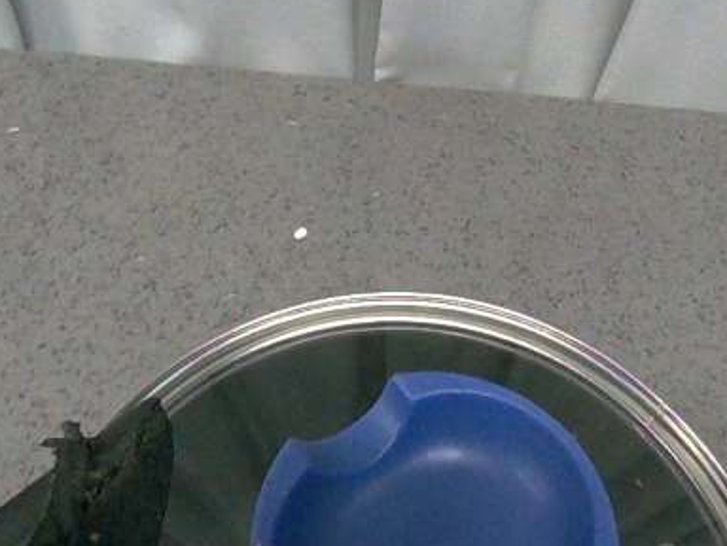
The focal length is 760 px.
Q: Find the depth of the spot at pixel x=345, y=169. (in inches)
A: 14.7 in.
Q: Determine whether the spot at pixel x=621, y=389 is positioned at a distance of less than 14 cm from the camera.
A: Nope.
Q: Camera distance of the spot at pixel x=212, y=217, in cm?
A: 34.9 cm.
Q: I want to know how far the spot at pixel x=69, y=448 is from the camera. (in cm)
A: 8.9 cm.
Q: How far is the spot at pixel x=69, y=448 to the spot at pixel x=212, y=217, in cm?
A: 26.6 cm.
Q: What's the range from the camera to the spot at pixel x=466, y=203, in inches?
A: 14.2 in.
